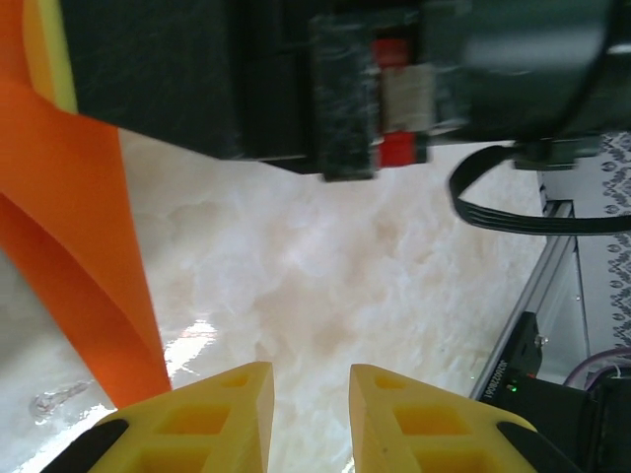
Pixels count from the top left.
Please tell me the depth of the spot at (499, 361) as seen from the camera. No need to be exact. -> about 13 inches
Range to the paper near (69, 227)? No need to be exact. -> about 4 inches
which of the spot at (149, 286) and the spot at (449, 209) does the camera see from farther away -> the spot at (449, 209)
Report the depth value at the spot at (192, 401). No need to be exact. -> about 3 inches
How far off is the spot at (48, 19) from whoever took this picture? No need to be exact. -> about 3 inches
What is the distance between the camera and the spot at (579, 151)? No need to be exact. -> about 3 inches
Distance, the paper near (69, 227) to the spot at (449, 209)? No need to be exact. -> about 9 inches
